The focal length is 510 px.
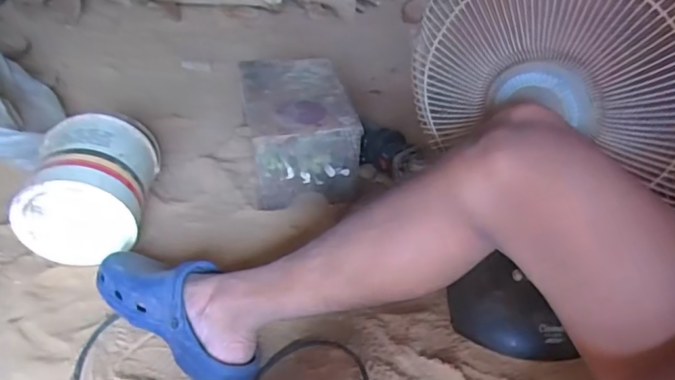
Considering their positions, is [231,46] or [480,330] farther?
[231,46]

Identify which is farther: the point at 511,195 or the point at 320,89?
the point at 320,89

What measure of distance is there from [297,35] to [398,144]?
2.055ft

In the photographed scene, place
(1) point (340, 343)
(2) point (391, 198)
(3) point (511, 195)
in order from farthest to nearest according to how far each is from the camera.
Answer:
1. (1) point (340, 343)
2. (2) point (391, 198)
3. (3) point (511, 195)

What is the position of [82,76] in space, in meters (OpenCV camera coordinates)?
(-0.602, -0.267, 1.214)

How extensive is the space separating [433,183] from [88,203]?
0.52 meters

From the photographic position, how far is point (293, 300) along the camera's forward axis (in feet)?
1.88

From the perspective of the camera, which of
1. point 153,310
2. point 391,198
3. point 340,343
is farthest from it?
point 340,343

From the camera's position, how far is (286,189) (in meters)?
0.93

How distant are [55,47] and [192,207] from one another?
68.1 cm

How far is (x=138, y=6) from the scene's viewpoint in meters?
1.40

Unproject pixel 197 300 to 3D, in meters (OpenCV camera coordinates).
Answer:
(-0.177, 0.139, 0.652)

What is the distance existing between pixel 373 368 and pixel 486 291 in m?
0.19

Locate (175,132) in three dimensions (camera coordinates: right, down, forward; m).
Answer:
(-0.349, -0.124, 1.109)

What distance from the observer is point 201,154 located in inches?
41.47

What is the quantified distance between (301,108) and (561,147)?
0.59 metres

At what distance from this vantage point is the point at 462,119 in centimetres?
57.6

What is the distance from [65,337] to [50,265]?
15.0 cm

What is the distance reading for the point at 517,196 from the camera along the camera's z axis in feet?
1.28

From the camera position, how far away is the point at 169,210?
921mm

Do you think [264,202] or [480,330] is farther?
[264,202]

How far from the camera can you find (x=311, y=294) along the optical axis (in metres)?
0.56

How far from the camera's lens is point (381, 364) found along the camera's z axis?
70.2 cm
